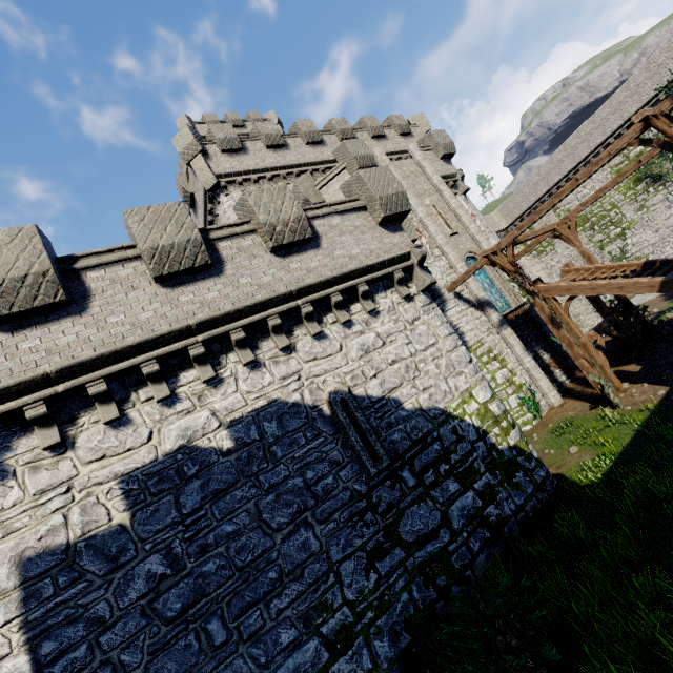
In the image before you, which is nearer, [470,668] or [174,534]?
[470,668]

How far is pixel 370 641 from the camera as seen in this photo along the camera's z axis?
6.86 meters

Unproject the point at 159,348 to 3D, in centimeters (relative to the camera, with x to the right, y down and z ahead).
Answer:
(-393, 27, 746)

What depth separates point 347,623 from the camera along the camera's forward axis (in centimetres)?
686

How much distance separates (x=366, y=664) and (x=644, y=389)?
13.5 meters

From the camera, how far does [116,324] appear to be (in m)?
7.23

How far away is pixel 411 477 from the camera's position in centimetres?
856

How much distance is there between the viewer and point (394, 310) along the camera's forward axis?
10625 mm

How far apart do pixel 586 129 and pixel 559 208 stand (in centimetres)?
738

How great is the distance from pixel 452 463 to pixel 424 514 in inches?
63.3

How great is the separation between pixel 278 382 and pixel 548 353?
16160 millimetres

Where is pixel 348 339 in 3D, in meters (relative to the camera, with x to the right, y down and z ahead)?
(0.35, 0.08, 9.62)

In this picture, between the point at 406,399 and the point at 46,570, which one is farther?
the point at 406,399

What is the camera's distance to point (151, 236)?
25.5ft

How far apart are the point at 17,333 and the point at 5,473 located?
2.58m

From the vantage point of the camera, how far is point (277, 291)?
889 centimetres

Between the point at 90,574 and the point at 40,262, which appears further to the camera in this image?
the point at 40,262

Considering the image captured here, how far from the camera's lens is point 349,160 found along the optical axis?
18.4 m

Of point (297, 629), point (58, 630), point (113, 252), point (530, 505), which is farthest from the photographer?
point (530, 505)

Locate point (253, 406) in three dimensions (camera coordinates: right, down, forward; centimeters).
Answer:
(-196, 166, 798)

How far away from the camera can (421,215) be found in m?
18.8

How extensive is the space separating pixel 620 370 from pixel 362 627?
15729 millimetres

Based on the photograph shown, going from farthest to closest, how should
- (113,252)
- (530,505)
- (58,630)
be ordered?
(530,505), (113,252), (58,630)
